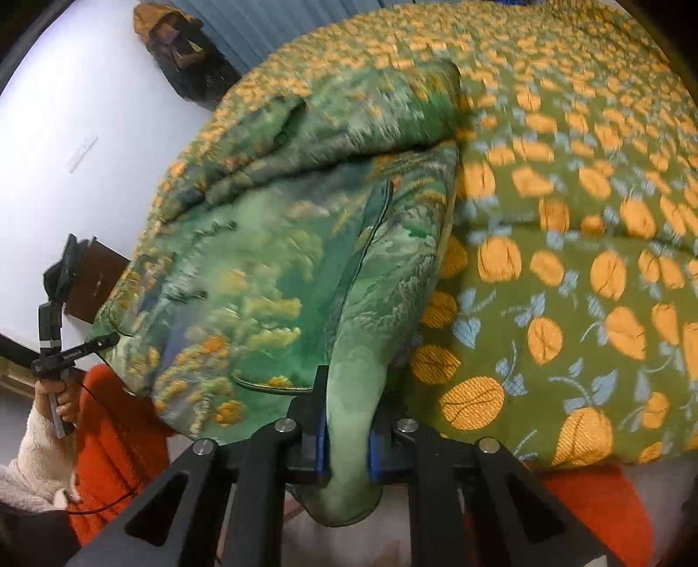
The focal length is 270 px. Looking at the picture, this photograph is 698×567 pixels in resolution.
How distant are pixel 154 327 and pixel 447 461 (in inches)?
13.05

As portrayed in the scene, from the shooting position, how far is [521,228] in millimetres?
171

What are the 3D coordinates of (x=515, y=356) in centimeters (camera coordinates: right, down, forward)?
(10.2, 3.3, 13.5)

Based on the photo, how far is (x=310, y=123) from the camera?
309 mm

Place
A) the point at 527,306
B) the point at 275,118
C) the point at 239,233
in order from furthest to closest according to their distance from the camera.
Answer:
1. the point at 275,118
2. the point at 239,233
3. the point at 527,306

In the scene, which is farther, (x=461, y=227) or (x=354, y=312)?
(x=461, y=227)

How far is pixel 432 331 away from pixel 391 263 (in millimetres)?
55

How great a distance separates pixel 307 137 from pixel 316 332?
25.9 centimetres

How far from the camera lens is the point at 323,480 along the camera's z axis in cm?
6.8

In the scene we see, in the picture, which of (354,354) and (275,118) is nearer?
(354,354)

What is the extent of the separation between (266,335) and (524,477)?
178mm

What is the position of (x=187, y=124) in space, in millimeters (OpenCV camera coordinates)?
(-1362, -1543, 1671)

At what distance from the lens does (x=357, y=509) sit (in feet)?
0.235

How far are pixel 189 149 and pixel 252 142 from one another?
53.7 centimetres

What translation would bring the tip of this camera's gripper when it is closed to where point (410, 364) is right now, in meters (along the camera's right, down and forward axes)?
(0.038, 0.001, 0.023)

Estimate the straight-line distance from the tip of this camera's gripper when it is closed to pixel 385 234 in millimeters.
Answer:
79

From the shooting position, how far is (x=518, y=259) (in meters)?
0.161

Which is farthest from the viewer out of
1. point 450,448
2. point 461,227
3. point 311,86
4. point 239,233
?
point 311,86

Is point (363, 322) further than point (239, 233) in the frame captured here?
No

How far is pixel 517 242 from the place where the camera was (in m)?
0.167

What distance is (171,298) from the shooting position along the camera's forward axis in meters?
0.280

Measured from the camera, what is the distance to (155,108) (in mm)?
1318

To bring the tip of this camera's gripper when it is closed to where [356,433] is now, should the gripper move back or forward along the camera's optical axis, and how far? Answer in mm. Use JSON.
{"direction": "back", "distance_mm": 50}

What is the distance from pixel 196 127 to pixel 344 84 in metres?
2.265

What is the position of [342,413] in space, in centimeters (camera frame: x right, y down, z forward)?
(0.0, 3.7, 8.3)

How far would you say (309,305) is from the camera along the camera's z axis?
186 mm

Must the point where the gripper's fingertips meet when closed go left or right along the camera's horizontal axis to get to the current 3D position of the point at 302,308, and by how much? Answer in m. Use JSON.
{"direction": "left", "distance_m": 0.030}
